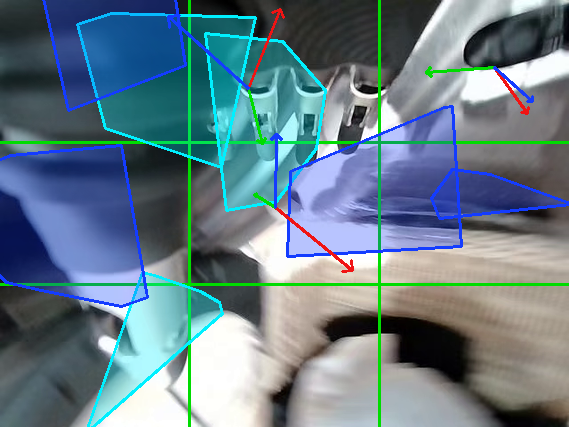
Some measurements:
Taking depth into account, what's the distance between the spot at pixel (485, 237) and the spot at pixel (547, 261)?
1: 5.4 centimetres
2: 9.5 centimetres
1

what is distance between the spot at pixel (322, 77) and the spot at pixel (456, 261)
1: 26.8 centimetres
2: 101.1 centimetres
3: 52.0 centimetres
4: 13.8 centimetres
1

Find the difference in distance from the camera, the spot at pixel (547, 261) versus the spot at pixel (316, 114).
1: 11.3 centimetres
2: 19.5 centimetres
1

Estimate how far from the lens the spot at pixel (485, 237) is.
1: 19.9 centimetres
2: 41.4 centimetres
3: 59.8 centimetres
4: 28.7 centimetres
4

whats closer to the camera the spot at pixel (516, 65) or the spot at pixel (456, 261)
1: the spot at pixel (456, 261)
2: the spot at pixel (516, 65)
1

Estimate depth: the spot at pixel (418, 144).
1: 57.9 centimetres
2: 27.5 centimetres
1

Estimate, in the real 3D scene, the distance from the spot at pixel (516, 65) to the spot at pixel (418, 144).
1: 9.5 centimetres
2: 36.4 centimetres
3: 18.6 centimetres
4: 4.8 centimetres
3

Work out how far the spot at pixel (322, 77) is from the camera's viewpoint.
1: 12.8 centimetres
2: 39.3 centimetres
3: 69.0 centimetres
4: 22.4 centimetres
1

